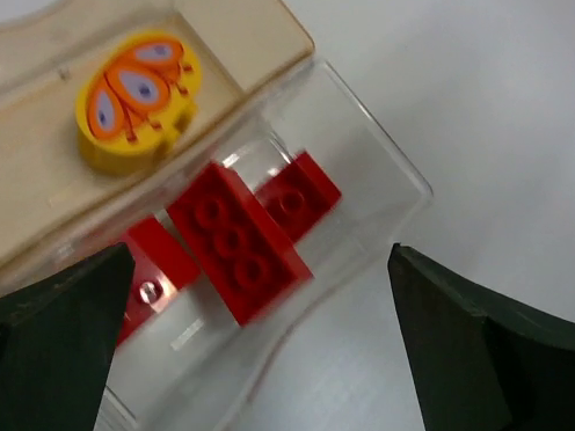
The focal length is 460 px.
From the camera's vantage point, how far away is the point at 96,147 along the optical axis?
0.181 metres

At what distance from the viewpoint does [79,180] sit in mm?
204

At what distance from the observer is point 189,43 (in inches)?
9.44

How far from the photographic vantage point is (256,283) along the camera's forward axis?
0.185m

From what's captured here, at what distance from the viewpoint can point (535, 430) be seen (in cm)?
6.9

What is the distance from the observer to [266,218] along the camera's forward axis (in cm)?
19.6

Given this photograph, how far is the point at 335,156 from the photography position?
0.261m

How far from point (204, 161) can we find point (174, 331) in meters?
0.083

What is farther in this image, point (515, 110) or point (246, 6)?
point (515, 110)

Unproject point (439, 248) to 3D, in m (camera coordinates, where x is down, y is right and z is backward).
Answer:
(0.020, 0.092, -0.275)

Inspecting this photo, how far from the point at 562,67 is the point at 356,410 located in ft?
1.029

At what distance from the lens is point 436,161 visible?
0.289 m

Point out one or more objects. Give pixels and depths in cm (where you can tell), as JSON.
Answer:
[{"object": "peach bin", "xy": [252, 15], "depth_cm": 26.0}, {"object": "clear bin", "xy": [397, 172]}]

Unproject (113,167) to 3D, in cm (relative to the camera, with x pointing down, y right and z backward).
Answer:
(-2.1, -7.7, -19.7)

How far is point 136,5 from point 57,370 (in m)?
0.197

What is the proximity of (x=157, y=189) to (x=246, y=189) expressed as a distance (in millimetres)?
46

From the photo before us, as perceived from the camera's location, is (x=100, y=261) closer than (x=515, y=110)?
Yes

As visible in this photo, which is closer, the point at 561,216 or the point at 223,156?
the point at 223,156
